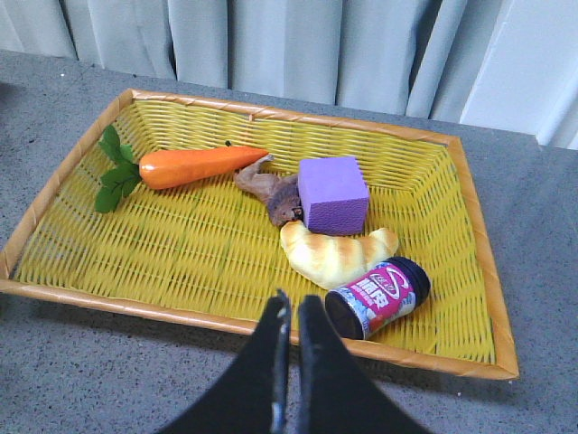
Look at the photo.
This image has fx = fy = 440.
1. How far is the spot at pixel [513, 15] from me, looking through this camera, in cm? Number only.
55.2
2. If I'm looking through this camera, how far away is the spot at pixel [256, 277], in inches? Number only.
16.7
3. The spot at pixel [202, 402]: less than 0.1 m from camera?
yes
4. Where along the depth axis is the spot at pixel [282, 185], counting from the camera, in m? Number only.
0.471
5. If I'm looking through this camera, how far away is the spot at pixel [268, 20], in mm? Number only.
601
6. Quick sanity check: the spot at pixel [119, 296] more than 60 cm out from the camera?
no
